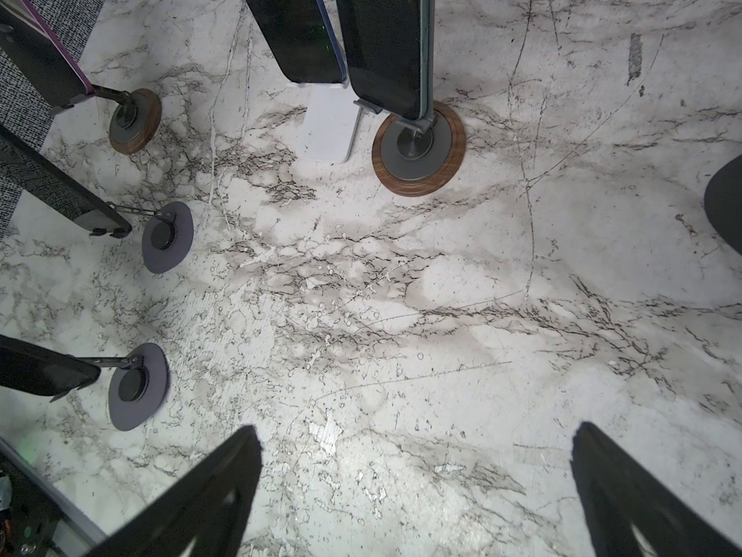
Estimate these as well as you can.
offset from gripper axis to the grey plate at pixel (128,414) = Left 12 in, then down 8 in
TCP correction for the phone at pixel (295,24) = Left 4 in, then up 6 in
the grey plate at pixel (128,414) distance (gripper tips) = 16 in
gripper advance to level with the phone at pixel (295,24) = 10 in
